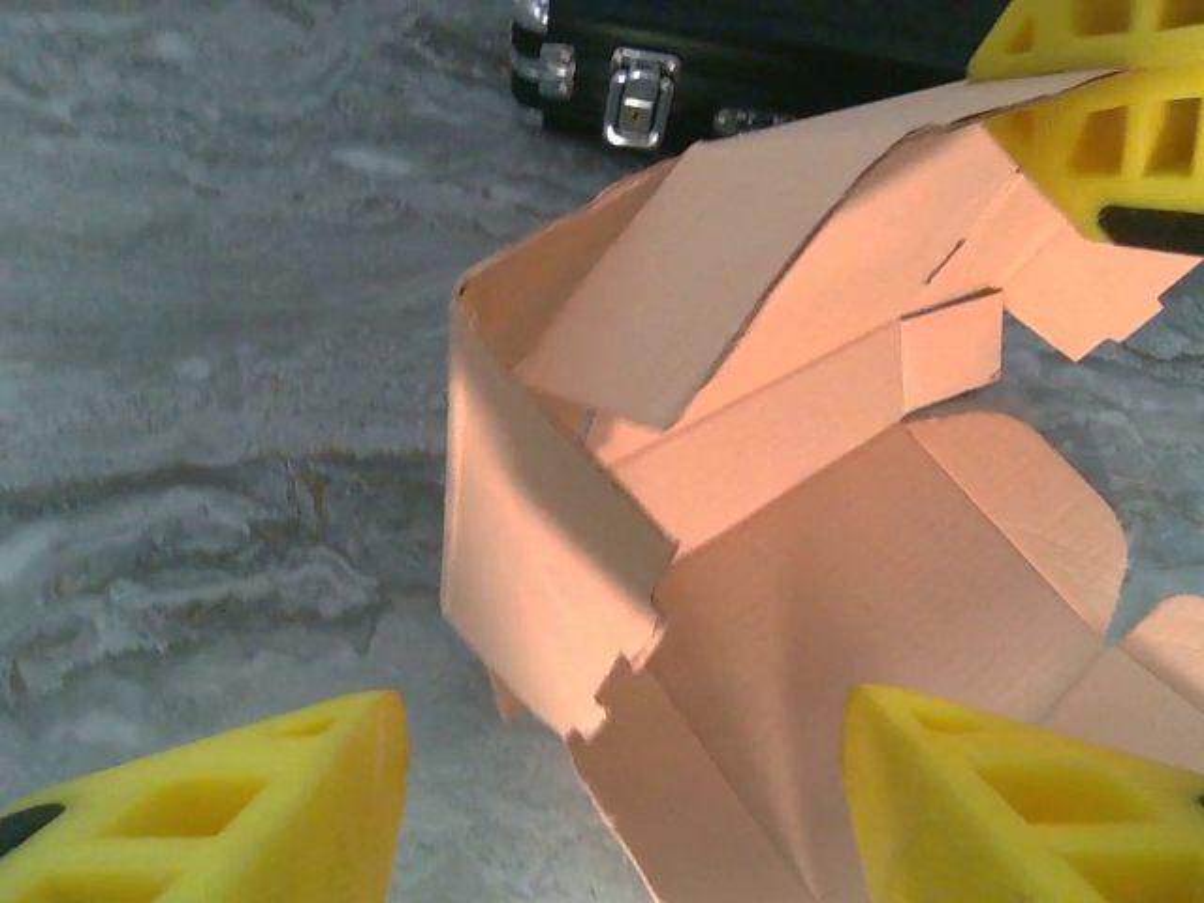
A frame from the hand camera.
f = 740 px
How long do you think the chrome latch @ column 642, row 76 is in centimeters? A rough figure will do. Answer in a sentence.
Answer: The estimated length of the chrome latch @ column 642, row 76 is 4 centimeters.
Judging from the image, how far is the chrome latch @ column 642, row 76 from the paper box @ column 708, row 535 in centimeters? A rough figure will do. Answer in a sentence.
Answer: The chrome latch @ column 642, row 76 and the paper box @ column 708, row 535 sit about 18 centimeters from each other.
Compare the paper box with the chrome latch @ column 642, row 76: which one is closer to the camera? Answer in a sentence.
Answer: Comparing the paper box and the chrome latch @ column 642, row 76, the smaller distance from the camera belongs to the paper box.
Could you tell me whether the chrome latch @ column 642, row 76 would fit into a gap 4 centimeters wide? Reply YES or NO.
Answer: YES
